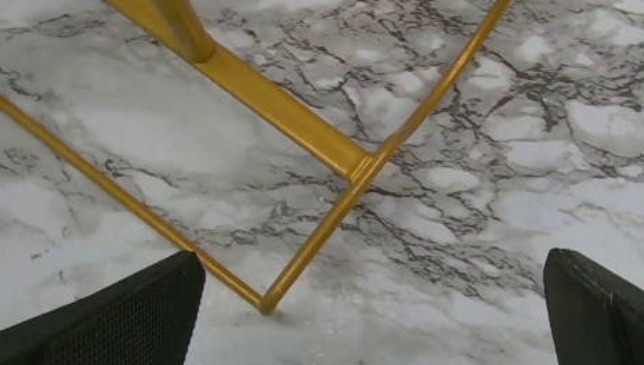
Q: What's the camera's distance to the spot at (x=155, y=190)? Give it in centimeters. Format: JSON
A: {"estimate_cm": 25.0}
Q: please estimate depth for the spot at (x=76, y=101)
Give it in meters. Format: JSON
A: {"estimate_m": 0.262}
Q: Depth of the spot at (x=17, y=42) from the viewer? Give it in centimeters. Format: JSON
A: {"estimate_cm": 27.1}
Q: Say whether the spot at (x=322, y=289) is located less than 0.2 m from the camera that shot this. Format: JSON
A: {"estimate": false}
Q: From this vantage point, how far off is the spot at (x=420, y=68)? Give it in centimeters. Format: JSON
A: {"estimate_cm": 25.8}
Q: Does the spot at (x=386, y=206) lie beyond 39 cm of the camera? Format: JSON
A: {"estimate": false}
